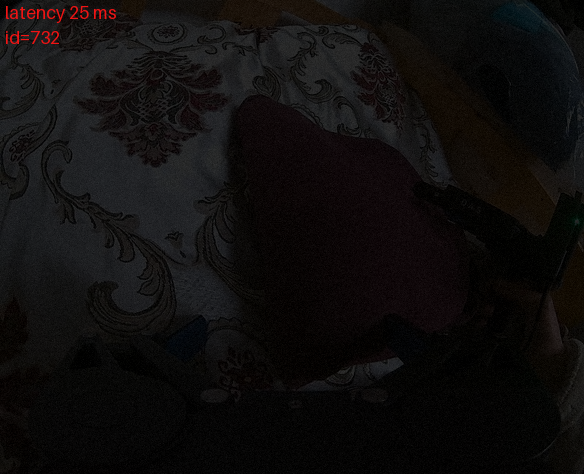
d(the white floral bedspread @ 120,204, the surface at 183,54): 0.245 m
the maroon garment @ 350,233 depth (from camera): 0.173 m
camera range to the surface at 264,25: 0.413 m
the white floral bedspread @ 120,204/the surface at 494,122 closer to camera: the white floral bedspread @ 120,204
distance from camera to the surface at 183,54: 0.272 m
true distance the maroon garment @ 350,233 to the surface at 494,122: 0.472 m
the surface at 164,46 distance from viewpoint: 0.273 m
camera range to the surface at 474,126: 0.412 m
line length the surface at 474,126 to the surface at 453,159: 0.090 m
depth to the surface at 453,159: 0.484 m
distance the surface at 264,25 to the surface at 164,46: 0.252 m
